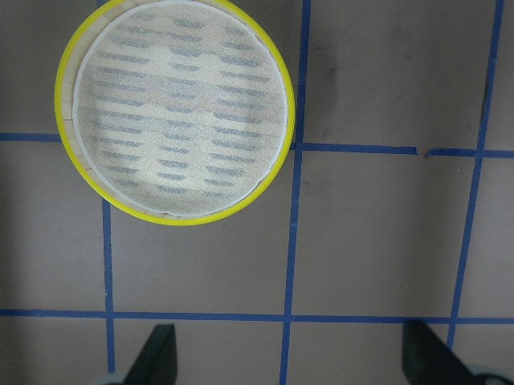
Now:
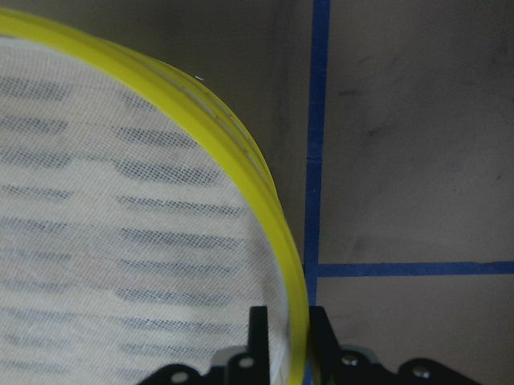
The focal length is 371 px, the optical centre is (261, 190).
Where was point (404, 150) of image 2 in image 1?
[348, 79]
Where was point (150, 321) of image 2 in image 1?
[227, 128]
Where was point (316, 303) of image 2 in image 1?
[301, 166]
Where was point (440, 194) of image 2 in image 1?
[368, 105]
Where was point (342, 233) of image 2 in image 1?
[316, 124]
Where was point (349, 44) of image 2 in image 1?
[320, 23]
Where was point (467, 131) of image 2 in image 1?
[381, 71]
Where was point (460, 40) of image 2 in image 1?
[376, 23]
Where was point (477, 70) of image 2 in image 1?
[385, 39]
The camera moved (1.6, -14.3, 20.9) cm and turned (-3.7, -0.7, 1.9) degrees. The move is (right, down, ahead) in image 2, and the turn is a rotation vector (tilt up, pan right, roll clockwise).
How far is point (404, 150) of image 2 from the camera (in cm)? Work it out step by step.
Match in image 1: (348, 79)
Lens distortion: small
Without the rotation = (348, 79) rotated by (3.7, 0.7, -1.9) degrees = (351, 49)
Shift in y = 49 − 150 = -101 px
Pixels from centre = 49 − 190 = -141 px
Depth = (focal length × move down − pixels from centre × move ahead) ÷ shift = (371 × (-14.3) − (-141) × 20.9) ÷ (-101) = (-5305.3 − (-2946.9)) ÷ (-101) = -2358.4 ÷ (-101) = 23.4 cm
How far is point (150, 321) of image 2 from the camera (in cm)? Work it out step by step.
Match in image 1: (227, 128)
Lens distortion: small
Without the rotation = (227, 128) rotated by (3.7, 0.7, -1.9) degrees = (229, 104)
Shift in y = 104 − 321 = -217 px
Pixels from centre = 104 − 190 = -86 px
Depth = (focal length × move down − pixels from centre × move ahead) ÷ shift = (371 × (-14.3) − (-86) × 20.9) ÷ (-217) = (-5305.3 − (-1797.4)) ÷ (-217) = -3507.9 ÷ (-217) = 16.2 cm
